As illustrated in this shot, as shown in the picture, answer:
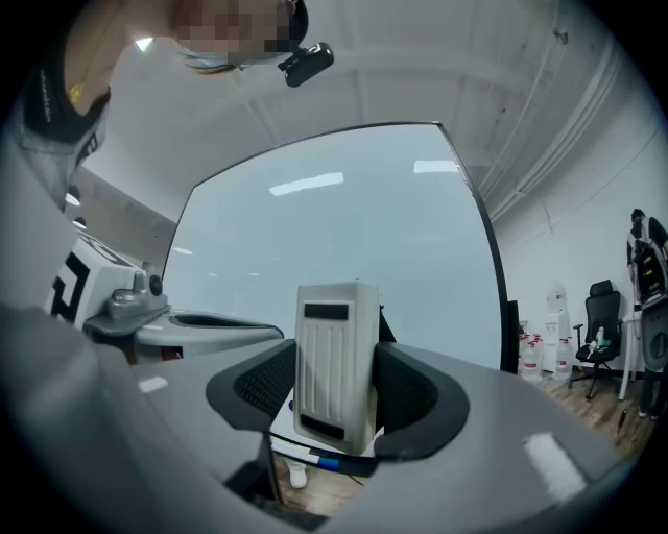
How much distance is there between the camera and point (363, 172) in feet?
1.33

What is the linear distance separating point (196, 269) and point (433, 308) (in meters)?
0.77

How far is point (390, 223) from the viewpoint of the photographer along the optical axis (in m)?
0.34

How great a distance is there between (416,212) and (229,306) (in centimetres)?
56.7

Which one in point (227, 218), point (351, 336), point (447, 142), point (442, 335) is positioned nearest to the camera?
point (351, 336)

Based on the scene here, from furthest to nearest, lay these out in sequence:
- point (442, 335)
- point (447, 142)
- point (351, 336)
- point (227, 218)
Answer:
point (227, 218), point (447, 142), point (442, 335), point (351, 336)

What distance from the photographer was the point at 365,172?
40.4cm

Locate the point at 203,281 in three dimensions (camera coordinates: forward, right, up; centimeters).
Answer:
(47.2, -48.0, -7.0)

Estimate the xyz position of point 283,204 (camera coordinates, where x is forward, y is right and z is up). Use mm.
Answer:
(447, -155, 173)

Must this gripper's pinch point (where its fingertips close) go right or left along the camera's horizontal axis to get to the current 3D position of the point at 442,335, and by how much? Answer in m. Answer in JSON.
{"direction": "right", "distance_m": 0.213}

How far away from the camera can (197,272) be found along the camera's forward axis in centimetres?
49.4

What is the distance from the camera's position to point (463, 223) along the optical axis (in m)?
0.29

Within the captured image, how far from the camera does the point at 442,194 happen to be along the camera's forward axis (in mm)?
328

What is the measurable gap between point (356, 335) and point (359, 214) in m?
0.33

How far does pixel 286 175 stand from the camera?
485 millimetres

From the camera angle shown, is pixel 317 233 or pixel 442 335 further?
pixel 317 233

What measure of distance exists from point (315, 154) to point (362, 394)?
2.006 feet

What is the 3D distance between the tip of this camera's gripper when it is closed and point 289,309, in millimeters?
266

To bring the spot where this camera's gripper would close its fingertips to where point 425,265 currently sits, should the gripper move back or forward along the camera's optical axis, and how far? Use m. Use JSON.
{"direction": "forward", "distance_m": 0.190}

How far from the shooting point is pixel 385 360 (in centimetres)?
8.0

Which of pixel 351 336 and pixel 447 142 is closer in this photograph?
pixel 351 336

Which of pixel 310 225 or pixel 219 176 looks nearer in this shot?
pixel 310 225

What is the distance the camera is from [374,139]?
0.44m

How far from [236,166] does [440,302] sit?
95.1 cm

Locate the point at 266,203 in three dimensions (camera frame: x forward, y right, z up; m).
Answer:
(0.471, -0.221, 0.189)

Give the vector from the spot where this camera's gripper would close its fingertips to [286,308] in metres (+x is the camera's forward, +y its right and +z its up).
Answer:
(0.244, -0.106, -0.055)

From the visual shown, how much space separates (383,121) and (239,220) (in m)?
0.65
